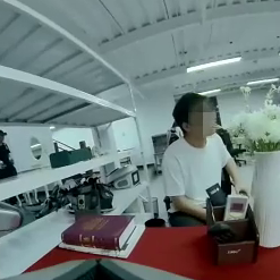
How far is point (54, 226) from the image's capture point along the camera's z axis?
920 millimetres

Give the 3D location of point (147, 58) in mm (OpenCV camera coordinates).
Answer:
(216, -1788, 3777)

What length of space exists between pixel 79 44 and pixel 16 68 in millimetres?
536

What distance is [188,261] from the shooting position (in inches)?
14.41

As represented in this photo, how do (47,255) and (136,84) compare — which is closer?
(47,255)

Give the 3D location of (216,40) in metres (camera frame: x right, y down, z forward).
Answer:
(1.620, -2.053, 3.395)

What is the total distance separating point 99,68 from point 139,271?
1752 mm

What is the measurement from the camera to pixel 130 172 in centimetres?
185.9

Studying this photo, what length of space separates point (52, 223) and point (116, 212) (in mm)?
455

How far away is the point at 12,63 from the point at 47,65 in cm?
28.1

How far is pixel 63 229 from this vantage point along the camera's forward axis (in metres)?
0.858

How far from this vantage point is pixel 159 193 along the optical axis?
147.32 inches

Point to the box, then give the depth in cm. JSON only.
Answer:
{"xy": [237, 247], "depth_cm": 32.6}

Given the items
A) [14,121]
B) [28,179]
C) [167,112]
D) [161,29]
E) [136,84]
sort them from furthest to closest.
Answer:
[167,112], [136,84], [161,29], [14,121], [28,179]

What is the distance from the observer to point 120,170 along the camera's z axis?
1.899 meters

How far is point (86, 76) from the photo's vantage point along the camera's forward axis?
5.585 feet

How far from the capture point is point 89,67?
1538mm

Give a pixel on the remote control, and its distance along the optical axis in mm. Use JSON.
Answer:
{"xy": [237, 209], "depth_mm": 388}

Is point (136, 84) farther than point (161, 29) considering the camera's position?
Yes
